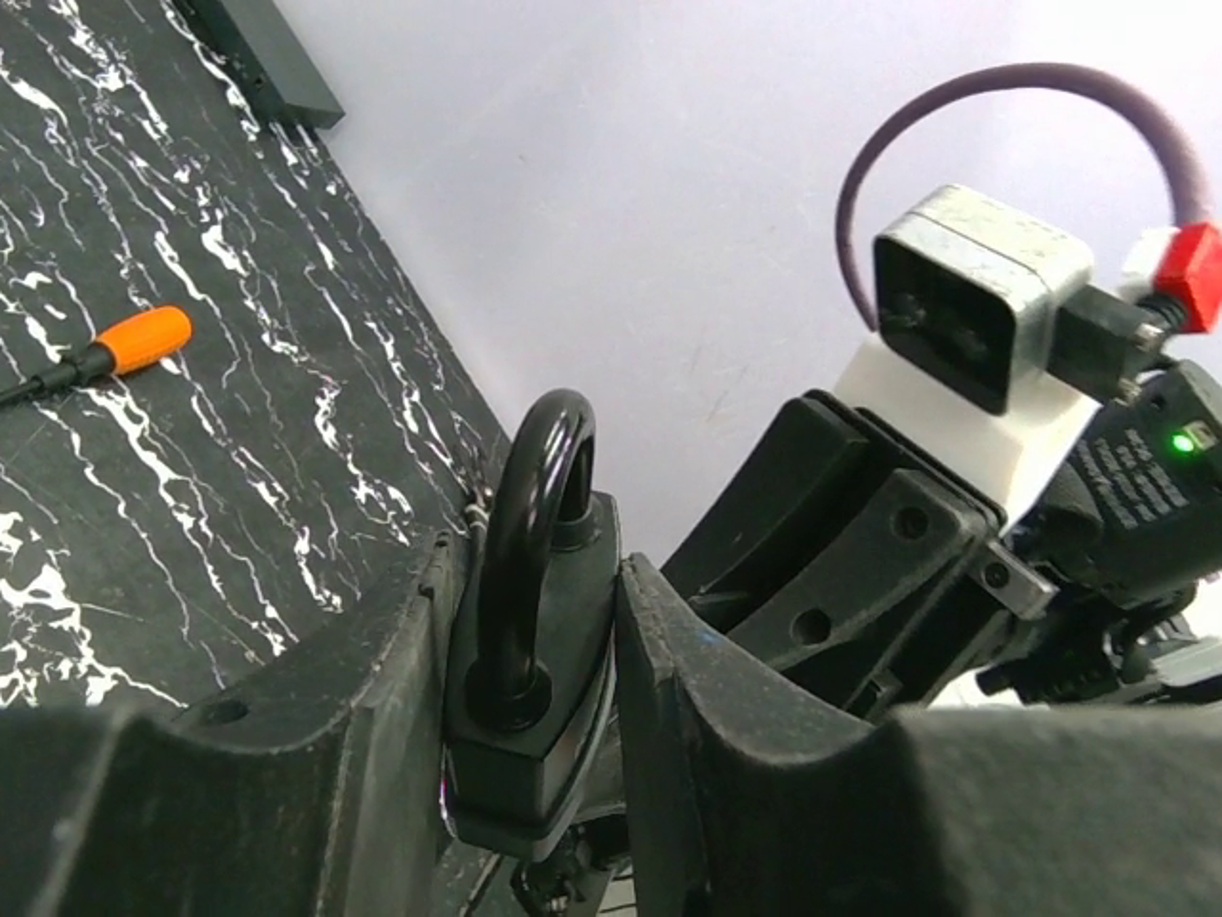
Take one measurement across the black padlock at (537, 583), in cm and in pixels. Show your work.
Physical size ≈ 7.0 cm
Endpoints: (515, 857), (554, 393)
Size in pixels = sqrt((554 - 515)^2 + (857 - 393)^2) = 466 px
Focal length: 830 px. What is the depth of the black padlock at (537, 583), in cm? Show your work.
Depth = focal length * physical size / size in pixels = 830 * 7.0 / 466 = 12.5 cm
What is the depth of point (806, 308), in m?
0.72
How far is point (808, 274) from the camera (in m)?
0.72
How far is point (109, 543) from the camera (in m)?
0.40
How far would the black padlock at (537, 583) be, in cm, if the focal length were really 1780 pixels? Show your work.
Depth = focal length * physical size / size in pixels = 1780 * 7.0 / 466 = 26.7 cm
